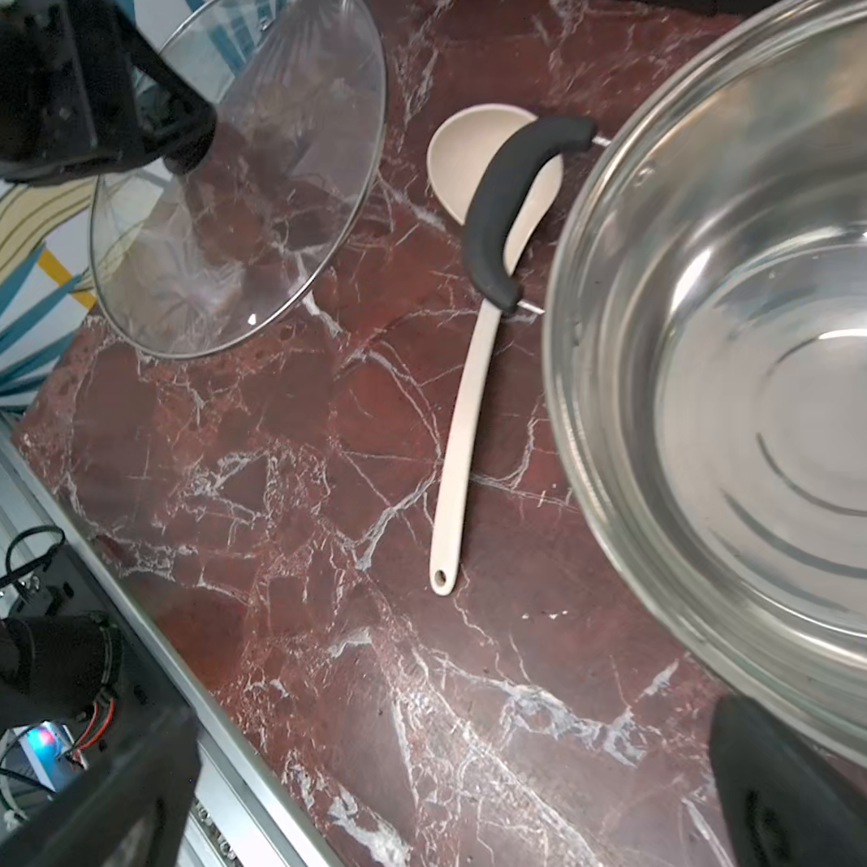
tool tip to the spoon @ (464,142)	32.1 cm
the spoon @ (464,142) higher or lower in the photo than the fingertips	higher
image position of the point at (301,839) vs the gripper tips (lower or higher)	lower
